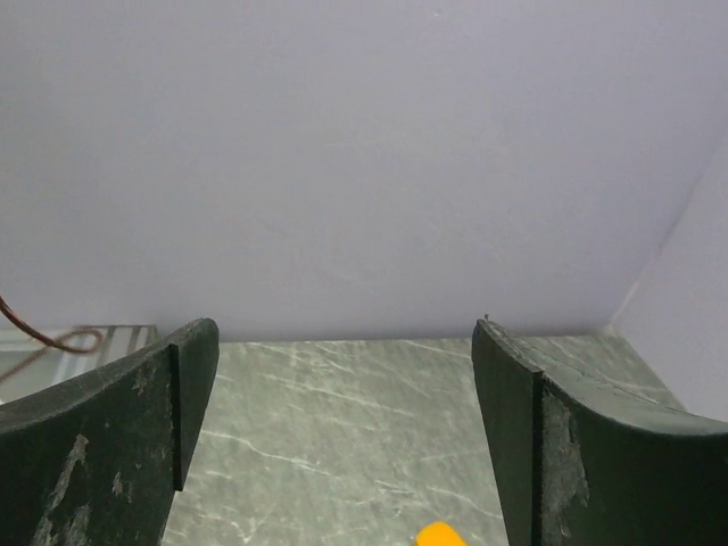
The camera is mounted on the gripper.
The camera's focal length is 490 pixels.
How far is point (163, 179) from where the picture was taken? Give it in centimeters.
I'd estimate 53.4 centimeters.
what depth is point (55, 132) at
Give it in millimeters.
Approximately 486 millimeters.
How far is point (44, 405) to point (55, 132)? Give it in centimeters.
Just about 50.4 centimeters.
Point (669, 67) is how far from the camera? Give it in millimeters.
567 millimeters, roughly.
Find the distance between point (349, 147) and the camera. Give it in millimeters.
551 millimeters, roughly.
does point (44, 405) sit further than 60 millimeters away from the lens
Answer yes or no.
Yes.
